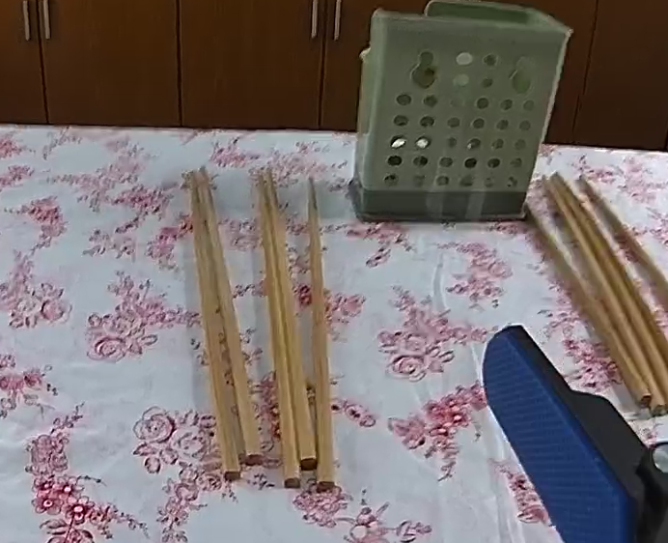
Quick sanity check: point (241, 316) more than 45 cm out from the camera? No
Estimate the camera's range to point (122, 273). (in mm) 329 mm from the camera.
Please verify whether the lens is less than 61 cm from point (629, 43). No
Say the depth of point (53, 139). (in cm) Close to 45.8 cm.
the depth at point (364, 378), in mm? 285 mm or so.
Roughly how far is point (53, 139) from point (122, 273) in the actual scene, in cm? Roughly 20.7 cm.
